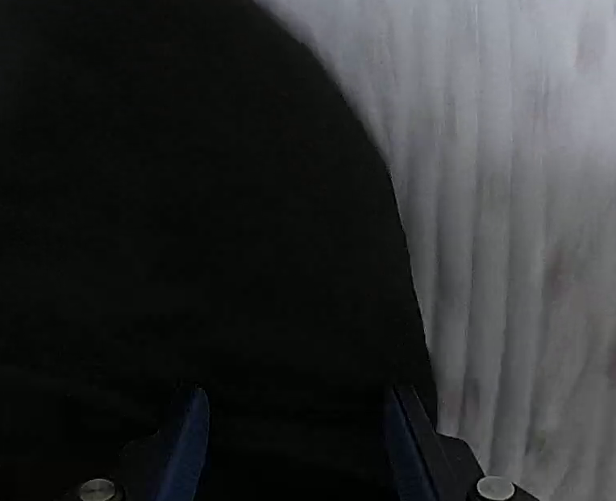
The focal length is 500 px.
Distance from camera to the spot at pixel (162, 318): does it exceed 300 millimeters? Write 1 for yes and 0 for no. 0
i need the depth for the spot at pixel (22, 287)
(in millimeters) 122
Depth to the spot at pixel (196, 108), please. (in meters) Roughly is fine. 0.14
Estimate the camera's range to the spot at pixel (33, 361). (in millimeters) 118
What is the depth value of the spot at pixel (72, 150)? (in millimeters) 133
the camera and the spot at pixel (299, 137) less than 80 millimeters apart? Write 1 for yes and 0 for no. 0
